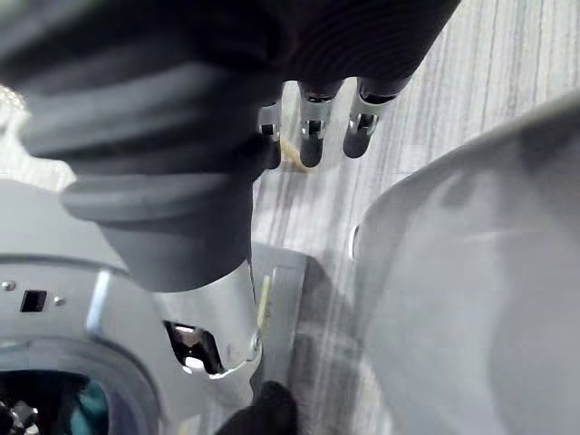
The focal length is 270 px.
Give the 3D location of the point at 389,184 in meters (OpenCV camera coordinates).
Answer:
(0.191, -0.077, 0.488)

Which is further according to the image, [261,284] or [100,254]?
[261,284]

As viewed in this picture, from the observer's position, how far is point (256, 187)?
66.3cm

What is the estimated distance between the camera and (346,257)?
50.7cm

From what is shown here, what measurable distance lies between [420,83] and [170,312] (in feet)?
1.911

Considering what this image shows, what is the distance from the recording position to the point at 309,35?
6.4 centimetres

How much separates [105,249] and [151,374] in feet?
0.466

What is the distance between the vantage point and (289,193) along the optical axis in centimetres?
60.9

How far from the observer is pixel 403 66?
0.087m

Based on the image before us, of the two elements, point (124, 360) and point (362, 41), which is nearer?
point (362, 41)

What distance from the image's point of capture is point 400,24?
6.9cm

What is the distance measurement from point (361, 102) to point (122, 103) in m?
0.112

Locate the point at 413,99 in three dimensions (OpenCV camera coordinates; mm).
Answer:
(240, -234, 499)

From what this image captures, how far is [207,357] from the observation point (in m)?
0.096

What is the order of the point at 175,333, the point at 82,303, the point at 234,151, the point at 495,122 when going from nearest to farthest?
1. the point at 234,151
2. the point at 175,333
3. the point at 82,303
4. the point at 495,122

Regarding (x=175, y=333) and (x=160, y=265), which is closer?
(x=160, y=265)

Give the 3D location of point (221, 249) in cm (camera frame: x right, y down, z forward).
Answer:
(-1.4, 0.5, 6.6)

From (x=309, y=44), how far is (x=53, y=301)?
257mm

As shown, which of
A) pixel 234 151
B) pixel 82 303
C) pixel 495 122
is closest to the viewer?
pixel 234 151

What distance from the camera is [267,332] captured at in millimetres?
466

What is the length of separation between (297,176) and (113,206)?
56.5 centimetres

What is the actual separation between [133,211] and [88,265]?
0.223m

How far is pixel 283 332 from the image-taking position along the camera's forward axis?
20.02 inches
